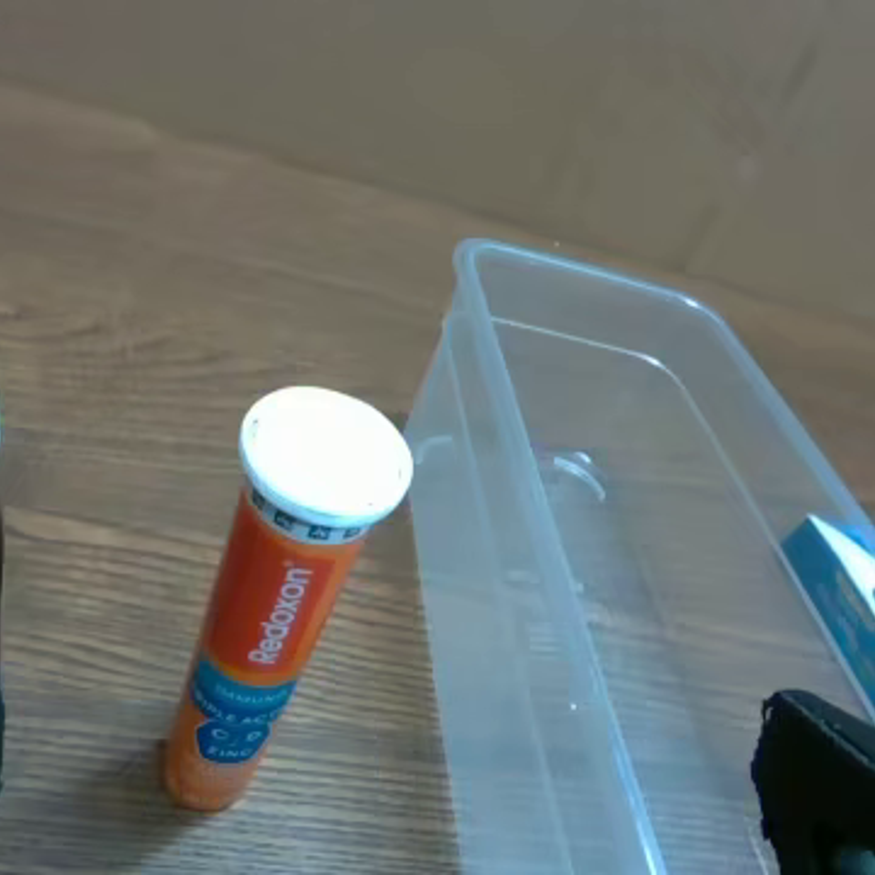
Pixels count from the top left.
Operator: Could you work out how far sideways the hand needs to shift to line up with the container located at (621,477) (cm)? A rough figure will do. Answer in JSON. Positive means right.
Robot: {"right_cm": 12}
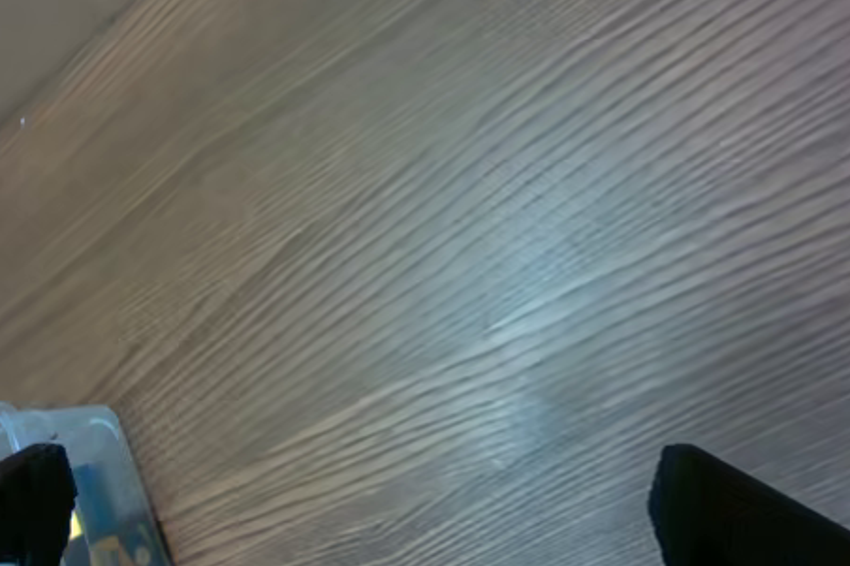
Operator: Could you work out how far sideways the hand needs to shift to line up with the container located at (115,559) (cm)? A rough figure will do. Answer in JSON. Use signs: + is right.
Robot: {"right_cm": -16}
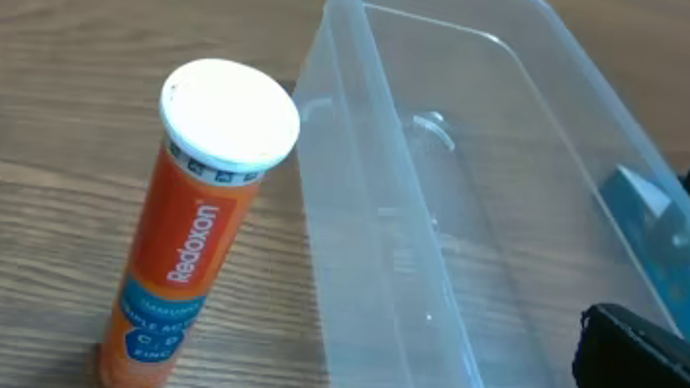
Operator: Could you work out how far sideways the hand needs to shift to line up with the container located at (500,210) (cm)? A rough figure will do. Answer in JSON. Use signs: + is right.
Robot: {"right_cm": 13}
